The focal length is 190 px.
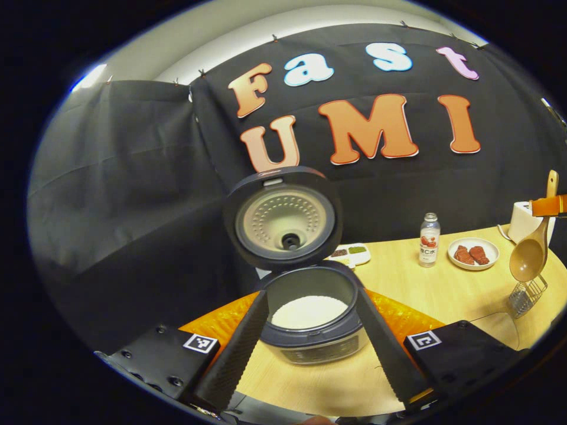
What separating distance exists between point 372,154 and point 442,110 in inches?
14.88

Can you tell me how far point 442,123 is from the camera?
1.437 ft

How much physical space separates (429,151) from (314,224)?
1.877 ft

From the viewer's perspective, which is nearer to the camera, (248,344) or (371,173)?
(248,344)

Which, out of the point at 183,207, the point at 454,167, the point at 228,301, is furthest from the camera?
the point at 228,301

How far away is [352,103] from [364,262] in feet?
2.264

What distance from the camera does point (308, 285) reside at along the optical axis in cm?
41.5

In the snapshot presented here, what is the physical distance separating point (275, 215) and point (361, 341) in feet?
1.031

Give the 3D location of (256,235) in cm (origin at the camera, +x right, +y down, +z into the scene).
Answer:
(-5.7, 5.3, 38.6)

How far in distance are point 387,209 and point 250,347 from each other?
0.756 meters

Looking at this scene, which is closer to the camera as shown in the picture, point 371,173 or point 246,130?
point 371,173

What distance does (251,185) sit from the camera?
1.000 ft

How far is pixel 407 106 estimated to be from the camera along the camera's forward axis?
49.0 cm

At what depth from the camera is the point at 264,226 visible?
378mm

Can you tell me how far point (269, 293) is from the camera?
37.6cm

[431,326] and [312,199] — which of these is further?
[312,199]

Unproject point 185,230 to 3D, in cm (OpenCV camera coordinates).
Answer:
(-44.8, 8.9, 77.1)

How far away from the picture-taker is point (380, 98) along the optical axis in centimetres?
52.6

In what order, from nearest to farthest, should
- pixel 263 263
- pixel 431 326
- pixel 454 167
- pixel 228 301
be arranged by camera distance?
1. pixel 431 326
2. pixel 263 263
3. pixel 454 167
4. pixel 228 301

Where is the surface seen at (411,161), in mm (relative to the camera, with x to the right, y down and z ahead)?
(476, -225, 568)

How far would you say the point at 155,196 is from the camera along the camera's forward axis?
0.662 m

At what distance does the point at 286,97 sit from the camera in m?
0.710

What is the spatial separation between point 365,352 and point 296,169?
42.9 cm
